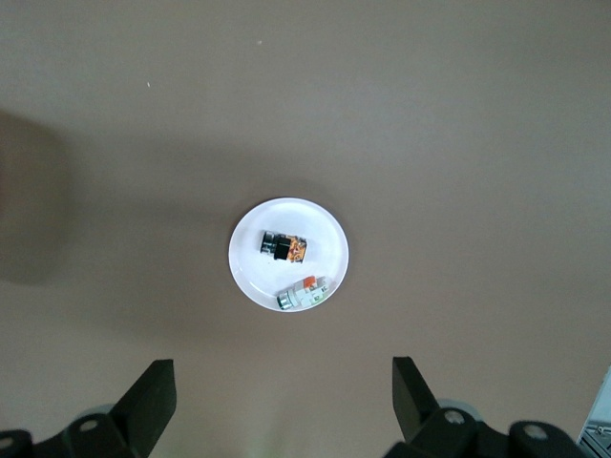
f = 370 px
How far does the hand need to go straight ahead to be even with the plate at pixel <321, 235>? 41.5 centimeters more.
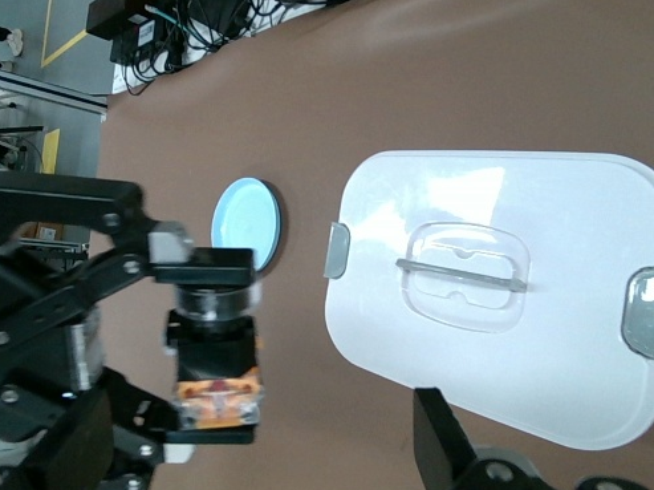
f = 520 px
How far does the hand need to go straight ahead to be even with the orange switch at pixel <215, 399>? 9.1 centimeters more.
